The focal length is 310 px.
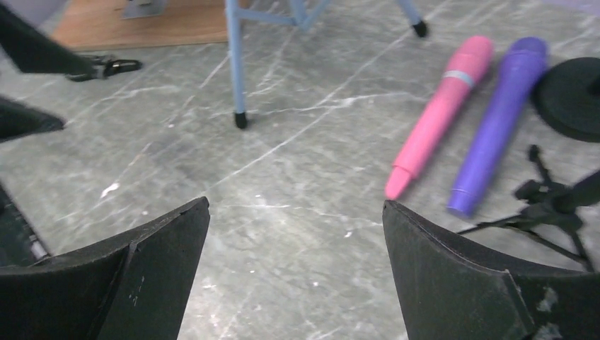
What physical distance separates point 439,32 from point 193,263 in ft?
1.527

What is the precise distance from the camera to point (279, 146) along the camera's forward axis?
16.99 inches

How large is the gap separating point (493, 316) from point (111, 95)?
648 mm

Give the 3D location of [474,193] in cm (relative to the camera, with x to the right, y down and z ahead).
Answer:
(17.9, 2.7, 32.4)

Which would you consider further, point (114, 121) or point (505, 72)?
point (114, 121)

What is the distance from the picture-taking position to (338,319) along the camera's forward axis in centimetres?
33.2

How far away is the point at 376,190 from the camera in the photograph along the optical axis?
0.378m

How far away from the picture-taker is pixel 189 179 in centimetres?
44.5

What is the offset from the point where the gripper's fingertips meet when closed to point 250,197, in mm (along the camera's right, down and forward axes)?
(-67, 21, 262)

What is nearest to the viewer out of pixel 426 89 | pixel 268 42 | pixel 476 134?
pixel 476 134

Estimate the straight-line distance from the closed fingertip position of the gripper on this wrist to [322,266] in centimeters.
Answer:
23.0

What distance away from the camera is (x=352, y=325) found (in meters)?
0.327

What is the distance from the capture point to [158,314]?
0.100 metres

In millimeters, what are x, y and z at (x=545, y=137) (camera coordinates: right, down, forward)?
(282, -36, 356)

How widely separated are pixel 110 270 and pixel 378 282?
308 mm

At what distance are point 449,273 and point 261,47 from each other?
0.504 metres

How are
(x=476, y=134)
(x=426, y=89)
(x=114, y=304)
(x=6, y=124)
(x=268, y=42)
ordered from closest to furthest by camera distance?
(x=114, y=304), (x=6, y=124), (x=476, y=134), (x=426, y=89), (x=268, y=42)

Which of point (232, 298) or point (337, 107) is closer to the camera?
point (232, 298)

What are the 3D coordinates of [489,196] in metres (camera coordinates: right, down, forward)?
(0.208, 0.032, 0.345)

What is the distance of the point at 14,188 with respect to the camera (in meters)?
0.520

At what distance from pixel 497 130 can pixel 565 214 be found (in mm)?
126

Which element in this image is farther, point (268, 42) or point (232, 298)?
point (268, 42)

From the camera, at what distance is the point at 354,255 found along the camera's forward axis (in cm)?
35.4

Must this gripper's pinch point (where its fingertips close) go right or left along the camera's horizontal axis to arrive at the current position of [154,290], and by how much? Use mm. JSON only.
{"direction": "left", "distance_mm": 42}

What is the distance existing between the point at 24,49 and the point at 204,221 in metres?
0.324

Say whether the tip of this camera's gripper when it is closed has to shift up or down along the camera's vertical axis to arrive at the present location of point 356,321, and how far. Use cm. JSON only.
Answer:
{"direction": "down", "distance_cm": 14.5}

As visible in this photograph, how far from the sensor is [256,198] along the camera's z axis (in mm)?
409
